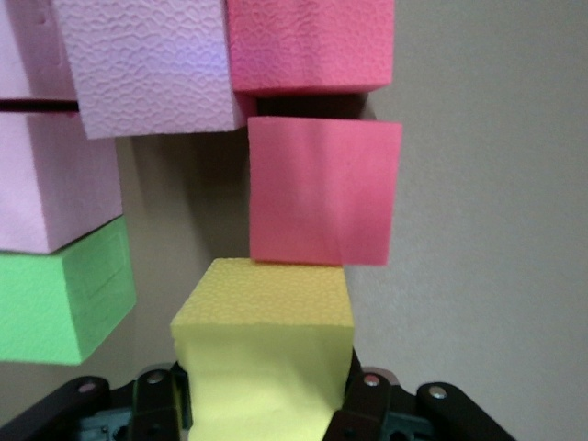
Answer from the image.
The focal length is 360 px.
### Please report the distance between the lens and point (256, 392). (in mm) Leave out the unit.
125

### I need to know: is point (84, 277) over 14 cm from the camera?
Yes.

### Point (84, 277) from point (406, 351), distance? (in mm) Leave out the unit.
196

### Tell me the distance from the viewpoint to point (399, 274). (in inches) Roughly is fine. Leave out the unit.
9

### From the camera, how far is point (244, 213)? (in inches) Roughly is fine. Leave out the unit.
8

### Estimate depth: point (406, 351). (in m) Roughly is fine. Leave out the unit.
0.23

